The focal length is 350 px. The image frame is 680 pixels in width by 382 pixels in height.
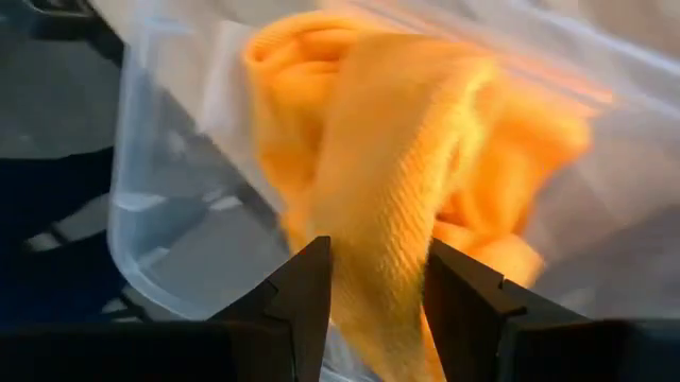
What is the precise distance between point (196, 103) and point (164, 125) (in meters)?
0.04

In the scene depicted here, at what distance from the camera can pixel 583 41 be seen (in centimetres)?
23.0

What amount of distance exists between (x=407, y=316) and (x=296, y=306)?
0.146ft

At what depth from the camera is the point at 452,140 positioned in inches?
4.02

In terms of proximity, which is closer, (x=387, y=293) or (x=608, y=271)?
(x=387, y=293)

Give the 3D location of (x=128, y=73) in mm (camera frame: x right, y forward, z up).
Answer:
(-199, 312, 108)

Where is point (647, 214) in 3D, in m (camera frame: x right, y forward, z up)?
(0.231, 0.261, -0.017)

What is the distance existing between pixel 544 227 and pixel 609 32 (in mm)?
146

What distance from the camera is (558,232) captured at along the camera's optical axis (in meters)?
0.28

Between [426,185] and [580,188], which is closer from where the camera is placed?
[426,185]

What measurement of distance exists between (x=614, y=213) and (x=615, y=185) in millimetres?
24

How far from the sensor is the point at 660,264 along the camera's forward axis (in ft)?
0.87

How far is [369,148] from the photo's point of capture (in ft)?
0.38

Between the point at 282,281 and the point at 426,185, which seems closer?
the point at 282,281

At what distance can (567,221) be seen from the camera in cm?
27.5

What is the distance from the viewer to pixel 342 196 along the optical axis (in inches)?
4.58

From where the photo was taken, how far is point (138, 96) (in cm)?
31.8

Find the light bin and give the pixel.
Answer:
(159,202)
